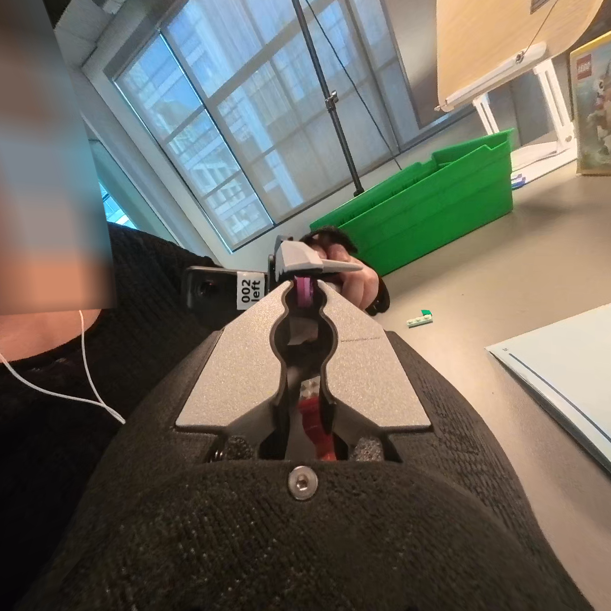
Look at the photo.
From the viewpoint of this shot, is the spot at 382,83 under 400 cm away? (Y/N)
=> Y.
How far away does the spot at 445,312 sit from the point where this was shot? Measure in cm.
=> 25.9
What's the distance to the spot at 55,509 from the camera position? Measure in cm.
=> 19.1
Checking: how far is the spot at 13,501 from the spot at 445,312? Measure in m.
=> 0.379
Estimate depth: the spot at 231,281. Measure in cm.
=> 25.3
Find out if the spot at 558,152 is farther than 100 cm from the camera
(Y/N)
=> N.
